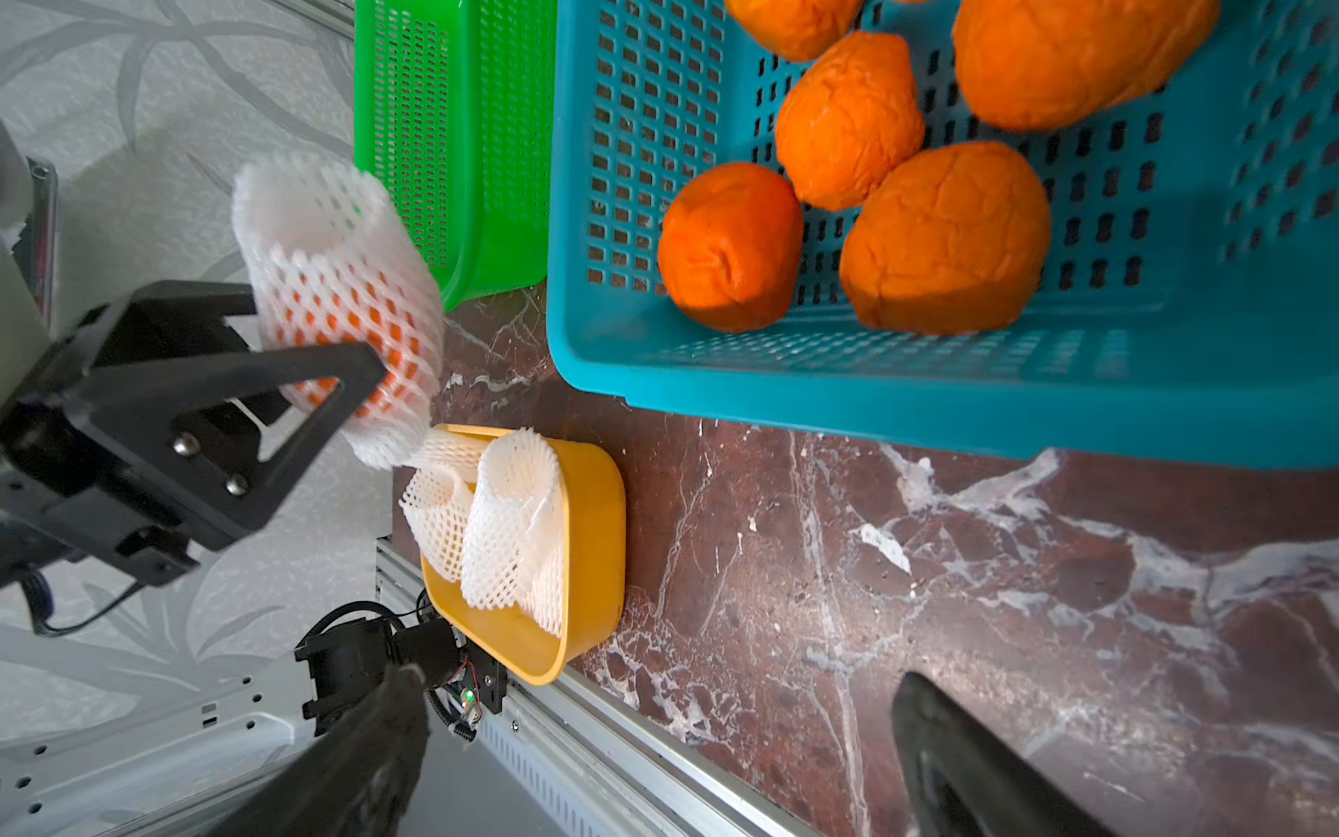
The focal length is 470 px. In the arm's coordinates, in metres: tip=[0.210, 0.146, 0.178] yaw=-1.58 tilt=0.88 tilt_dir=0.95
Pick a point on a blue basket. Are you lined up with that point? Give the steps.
Blue basket: pixel (1188, 306)
Spot straight below the gripper: (921, 538)
Offset right in the picture: about 0.080 m
Offset up in the picture: about 0.086 m
Picture right, in the arm's axes = (cos(yaw), sin(yaw)) = (cos(-1.58), sin(-1.58)) = (-0.009, -1.000)
Picture up, in the arm's axes = (-sin(yaw), cos(yaw)) = (1.000, -0.009)
Move = offset right * picture right + offset up * picture up = 0.080 * (-0.009, -1.000) + 0.086 * (1.000, -0.009) = (0.085, -0.081) m
New position = tip + move = (0.210, 0.146) + (0.085, -0.081) = (0.295, 0.065) m
Length of the move = sqrt(0.085^2 + (-0.081)^2) = 0.117 m
Lined up (within 0.02 m)? 0.117 >= 0.02, so no
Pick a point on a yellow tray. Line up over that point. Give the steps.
Yellow tray: pixel (504, 632)
Spot straight below the gripper: (921, 538)
Offset right in the picture: about -0.293 m
Offset up in the picture: about -0.113 m
Picture right, in the arm's axes = (cos(yaw), sin(yaw)) = (cos(-1.58), sin(-1.58)) = (-0.009, -1.000)
Picture up, in the arm's axes = (-sin(yaw), cos(yaw)) = (1.000, -0.009)
Move = offset right * picture right + offset up * picture up = -0.293 * (-0.009, -1.000) + (-0.113) * (1.000, -0.009) = (-0.110, 0.294) m
New position = tip + move = (0.210, 0.146) + (-0.110, 0.294) = (0.100, 0.440) m
Length of the move = sqrt((-0.110)^2 + 0.294^2) = 0.314 m
Lined up already (within 0.02 m)? 0.314 >= 0.02, so no
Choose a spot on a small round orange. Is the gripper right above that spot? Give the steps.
Small round orange: pixel (848, 120)
Spot straight below the gripper: (921, 538)
Offset right in the picture: about -0.009 m
Offset up in the picture: about 0.158 m
Picture right, in the arm's axes = (cos(yaw), sin(yaw)) = (cos(-1.58), sin(-1.58)) = (-0.009, -1.000)
Picture up, in the arm's axes = (-sin(yaw), cos(yaw)) = (1.000, -0.009)
Move = offset right * picture right + offset up * picture up = -0.009 * (-0.009, -1.000) + 0.158 * (1.000, -0.009) = (0.158, 0.008) m
New position = tip + move = (0.210, 0.146) + (0.158, 0.008) = (0.368, 0.154) m
Length of the move = sqrt(0.158^2 + 0.008^2) = 0.158 m
Lined up (within 0.02 m)? 0.158 >= 0.02, so no
